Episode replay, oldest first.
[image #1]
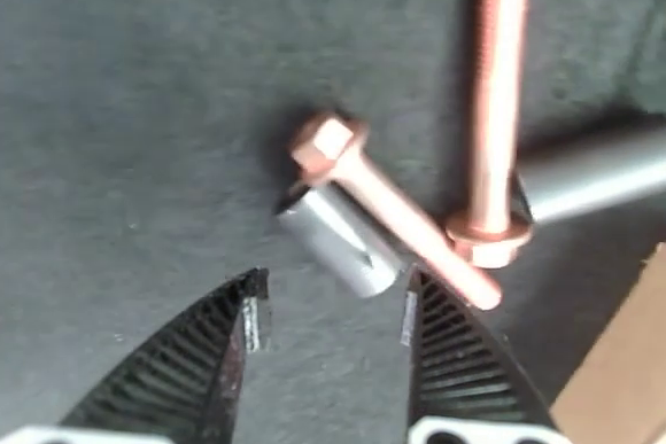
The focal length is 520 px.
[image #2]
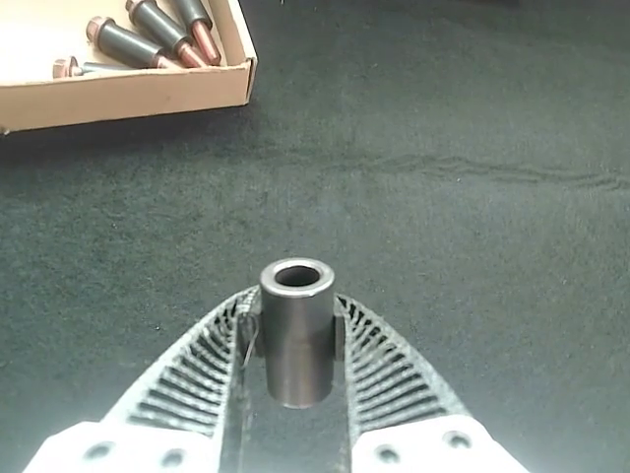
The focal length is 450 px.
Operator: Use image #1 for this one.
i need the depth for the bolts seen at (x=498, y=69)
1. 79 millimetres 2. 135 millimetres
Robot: 2
